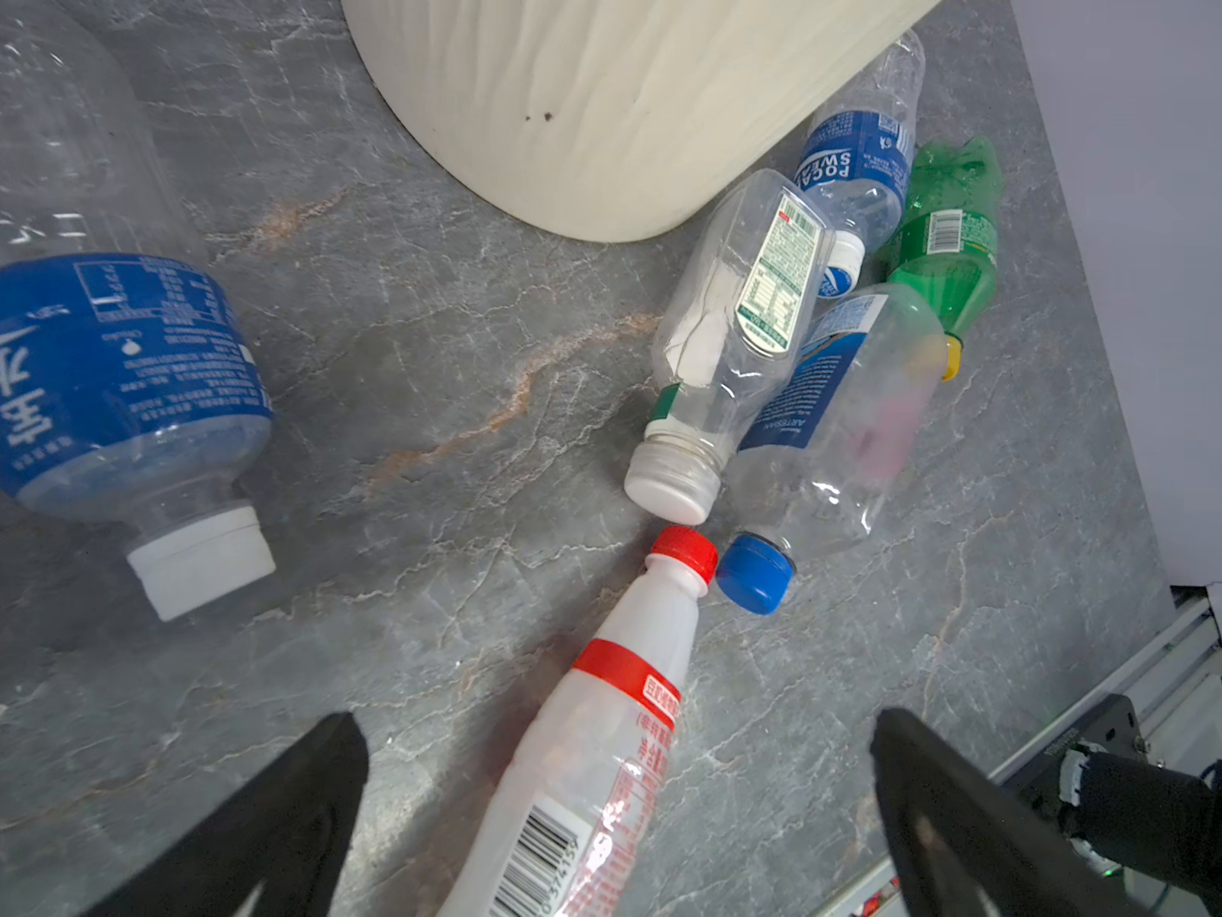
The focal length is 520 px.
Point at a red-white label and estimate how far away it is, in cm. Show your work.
Pixel: (605, 660)
Edges: (585, 649), (678, 707)
Apparent size = sqrt((678 - 585)^2 + (707 - 649)^2) = 110 px
True size ≈ 4.1 cm
Distance = focal length * true size / apparent size = 520 * 4.1 / 110 = 19.4 cm
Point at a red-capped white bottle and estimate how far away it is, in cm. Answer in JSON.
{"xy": [569, 813], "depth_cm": 16.9}
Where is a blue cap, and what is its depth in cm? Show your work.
Pixel: (758, 571)
Edges: (737, 603), (772, 546)
Apparent size = sqrt((772 - 737)^2 + (603 - 546)^2) = 67 px
True size ≈ 2.9 cm
Distance = focal length * true size / apparent size = 520 * 2.9 / 67 = 22.5 cm
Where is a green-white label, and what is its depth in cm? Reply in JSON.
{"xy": [767, 310], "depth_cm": 23.3}
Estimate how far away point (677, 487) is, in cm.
21.6
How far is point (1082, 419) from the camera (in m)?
0.464
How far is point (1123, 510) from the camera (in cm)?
47.1
